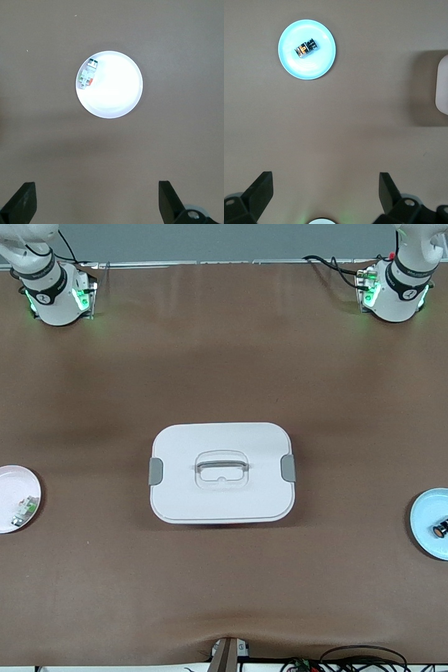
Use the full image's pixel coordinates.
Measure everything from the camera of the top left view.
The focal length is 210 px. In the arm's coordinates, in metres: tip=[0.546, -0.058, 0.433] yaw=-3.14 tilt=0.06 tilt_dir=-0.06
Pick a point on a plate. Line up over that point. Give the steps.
Plate: pixel (115, 92)
Where the gripper would land: (114, 113)
Gap right in the picture ≈ 0.004 m
Gap up in the picture ≈ 0.059 m
Picture right, in the arm's axes = (cos(yaw), sin(yaw)) = (cos(-3.14), sin(-3.14)) = (-1.000, -0.002)
Picture up, in the arm's axes = (-sin(yaw), cos(yaw)) = (0.002, -1.000)
Move = gap right * picture right + gap up * picture up = 0.004 * (-1.000, -0.002) + 0.059 * (0.002, -1.000) = (-0.004, -0.059) m
Goal = tip + move = (0.546, -0.058) + (-0.004, -0.059) = (0.542, -0.117) m
Distance to move = sqrt((-0.004)^2 + (-0.059)^2) = 0.059 m
Lined up before the move (within 0.02 m)? 0.059 >= 0.02, so no
